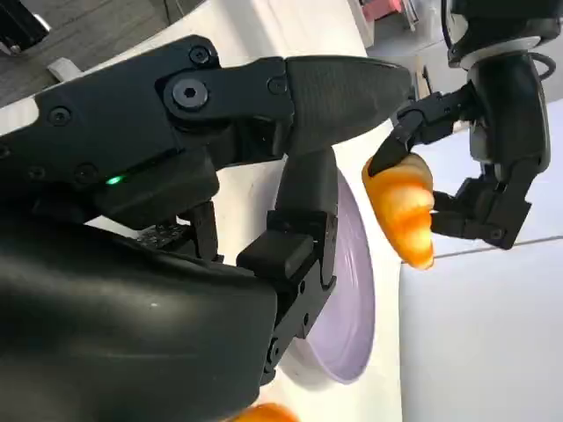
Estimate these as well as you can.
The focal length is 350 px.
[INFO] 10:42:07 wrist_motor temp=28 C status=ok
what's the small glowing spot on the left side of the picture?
a green indicator light
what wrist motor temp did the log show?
28 C
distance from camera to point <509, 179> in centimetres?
Roughly 21.2 cm.
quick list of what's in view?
Black robot gripper parts, a second black gripper at the right, an orange-brown croissant-like item, a light purple plate and part of something orange at the bottom edge.
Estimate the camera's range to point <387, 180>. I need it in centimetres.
Roughly 23.2 cm.
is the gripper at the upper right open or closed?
It's closed on an item it's holding.
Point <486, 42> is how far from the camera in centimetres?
Roughly 20.2 cm.
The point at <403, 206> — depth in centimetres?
Roughly 22.6 cm.
